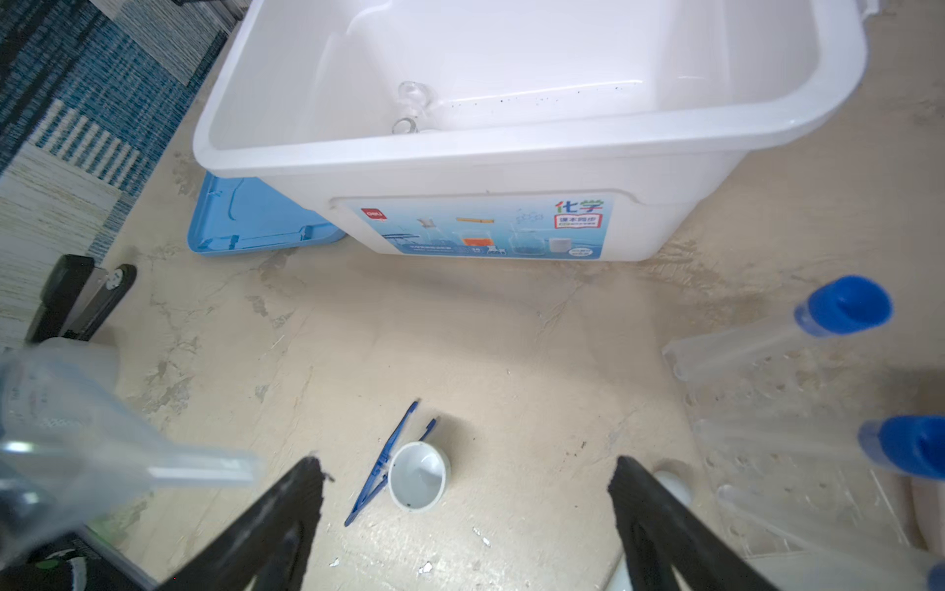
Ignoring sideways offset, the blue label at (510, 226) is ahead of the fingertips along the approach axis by 7 in.
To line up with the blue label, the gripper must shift right.
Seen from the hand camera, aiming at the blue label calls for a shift up.
